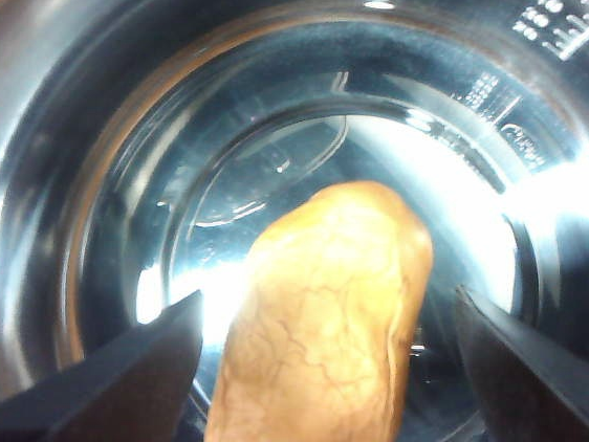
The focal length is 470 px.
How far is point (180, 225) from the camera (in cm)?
18.4
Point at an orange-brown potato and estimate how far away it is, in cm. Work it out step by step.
Position in the image: (313, 371)
Edge pixels: (244, 302), (412, 336)
Apparent span = sqrt((412 - 244)^2 + (336 - 302)^2) = 171 px
Physical span: about 4.1 cm
Distance = focal length * physical span / apparent span = 470 * 4.1 / 171 = 11.3 cm
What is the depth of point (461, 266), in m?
0.17
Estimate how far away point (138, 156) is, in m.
0.17
